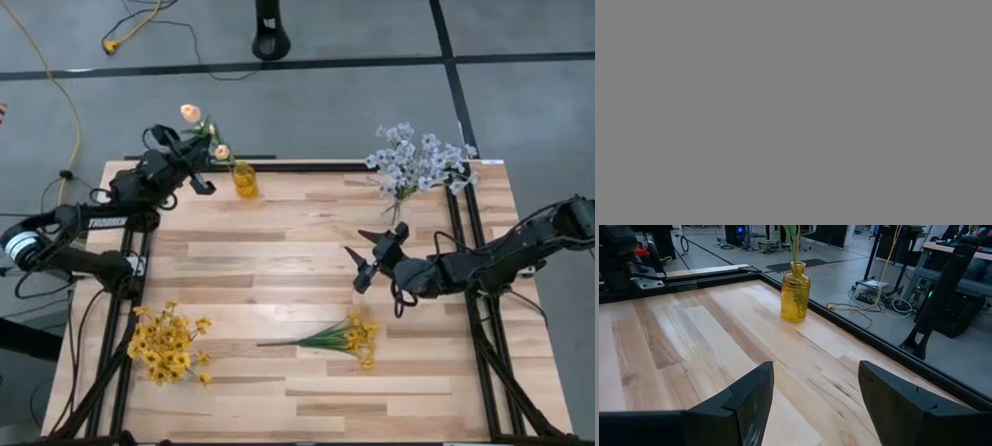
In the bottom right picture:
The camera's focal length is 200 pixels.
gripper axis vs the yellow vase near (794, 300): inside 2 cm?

no

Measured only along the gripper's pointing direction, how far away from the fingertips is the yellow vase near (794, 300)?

Roughly 13.8 in ahead of the tips.

